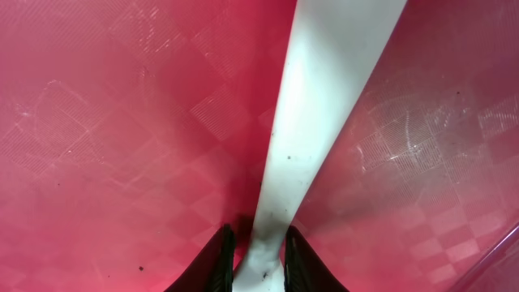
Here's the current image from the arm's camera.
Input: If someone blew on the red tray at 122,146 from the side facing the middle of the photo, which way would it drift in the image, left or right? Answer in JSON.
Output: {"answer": "left"}
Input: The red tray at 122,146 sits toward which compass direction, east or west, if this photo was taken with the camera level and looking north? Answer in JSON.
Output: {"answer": "west"}
